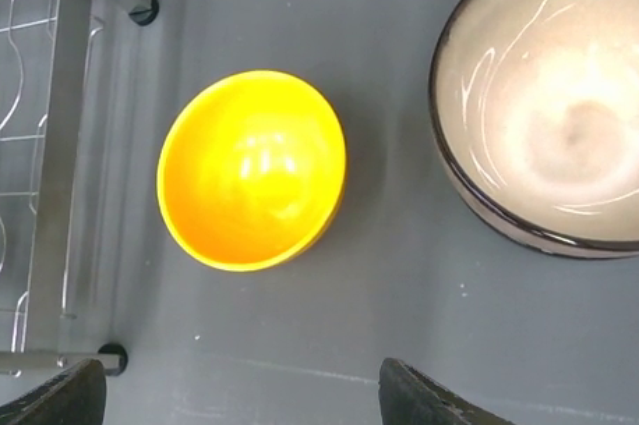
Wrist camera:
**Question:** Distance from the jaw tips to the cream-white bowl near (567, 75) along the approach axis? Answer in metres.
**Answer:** approximately 0.150 m

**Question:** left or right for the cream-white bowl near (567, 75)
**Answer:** right

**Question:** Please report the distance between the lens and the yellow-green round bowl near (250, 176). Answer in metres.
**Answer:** approximately 0.334 m

